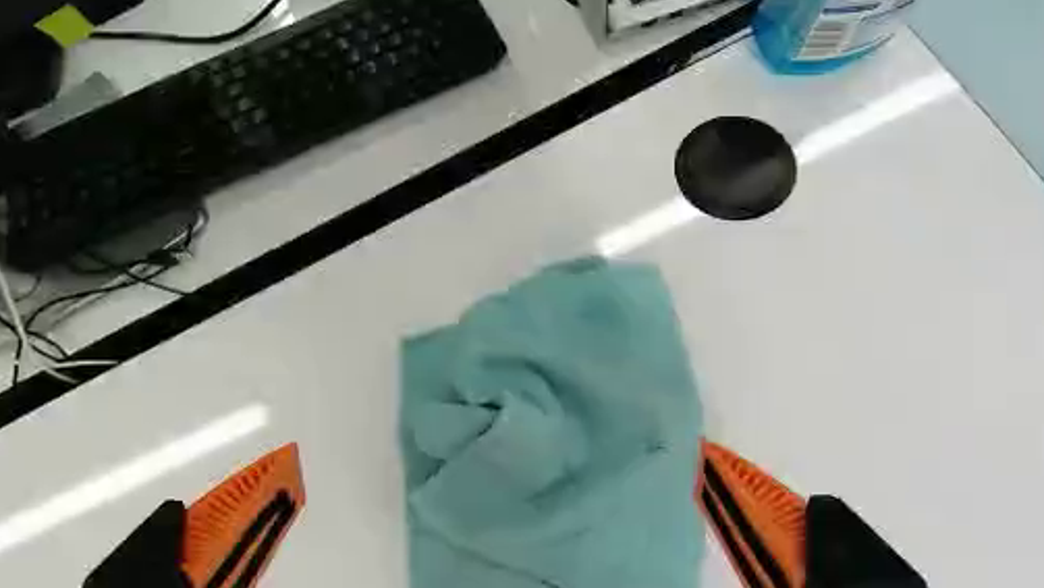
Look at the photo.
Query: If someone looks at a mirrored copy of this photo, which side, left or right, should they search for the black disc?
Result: left
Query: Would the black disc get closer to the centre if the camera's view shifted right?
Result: yes
